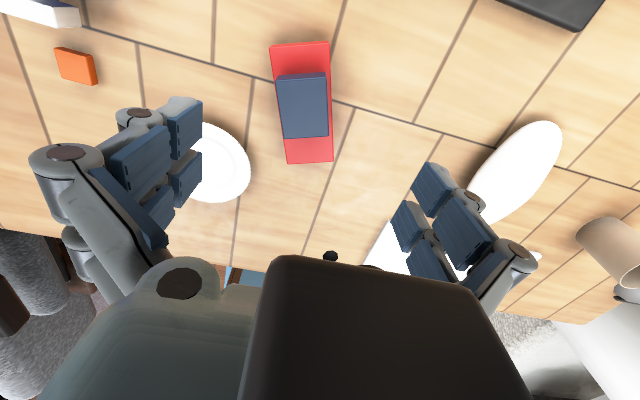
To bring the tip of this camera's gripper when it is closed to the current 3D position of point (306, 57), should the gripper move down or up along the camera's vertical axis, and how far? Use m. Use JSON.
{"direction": "up", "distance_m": 0.124}

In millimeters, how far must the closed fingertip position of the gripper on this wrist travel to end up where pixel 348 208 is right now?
256

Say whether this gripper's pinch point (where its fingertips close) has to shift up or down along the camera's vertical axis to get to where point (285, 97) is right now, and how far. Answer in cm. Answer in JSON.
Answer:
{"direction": "up", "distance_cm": 8.4}

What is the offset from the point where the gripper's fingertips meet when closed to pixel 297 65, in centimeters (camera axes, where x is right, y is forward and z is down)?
(-1.8, 11.1, -11.9)

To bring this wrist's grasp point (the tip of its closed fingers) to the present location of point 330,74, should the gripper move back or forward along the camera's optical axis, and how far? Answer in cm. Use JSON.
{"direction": "forward", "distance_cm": 11.7}

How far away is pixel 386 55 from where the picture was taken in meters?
0.275

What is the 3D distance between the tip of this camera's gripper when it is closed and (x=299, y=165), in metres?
0.207

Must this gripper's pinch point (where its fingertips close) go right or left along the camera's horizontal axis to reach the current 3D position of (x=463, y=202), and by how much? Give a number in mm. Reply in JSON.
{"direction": "right", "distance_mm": 71}

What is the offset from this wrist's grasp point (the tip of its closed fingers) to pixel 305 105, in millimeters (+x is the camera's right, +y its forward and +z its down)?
(-9, 109, -78)

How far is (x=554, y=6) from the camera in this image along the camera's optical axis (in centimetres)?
24.1

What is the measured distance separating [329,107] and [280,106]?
2.26 inches

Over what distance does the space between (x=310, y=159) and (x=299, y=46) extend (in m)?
0.123

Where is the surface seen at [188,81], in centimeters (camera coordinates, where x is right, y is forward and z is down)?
(-14.7, 28.8, -13.2)

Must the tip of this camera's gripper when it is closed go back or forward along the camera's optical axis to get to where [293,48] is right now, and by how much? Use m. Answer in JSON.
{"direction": "forward", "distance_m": 0.102}

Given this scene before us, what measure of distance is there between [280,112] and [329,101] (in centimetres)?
5.7

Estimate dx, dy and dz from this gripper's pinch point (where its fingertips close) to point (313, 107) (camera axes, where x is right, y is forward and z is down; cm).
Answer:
(-0.2, 11.0, -7.6)

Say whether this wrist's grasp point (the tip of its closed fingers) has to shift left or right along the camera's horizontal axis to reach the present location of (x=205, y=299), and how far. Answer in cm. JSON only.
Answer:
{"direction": "left", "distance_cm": 1.7}

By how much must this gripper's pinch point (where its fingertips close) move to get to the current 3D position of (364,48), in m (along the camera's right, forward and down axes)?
(0.052, 0.122, -0.142)

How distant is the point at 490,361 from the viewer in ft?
0.096

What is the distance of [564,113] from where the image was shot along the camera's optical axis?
314mm
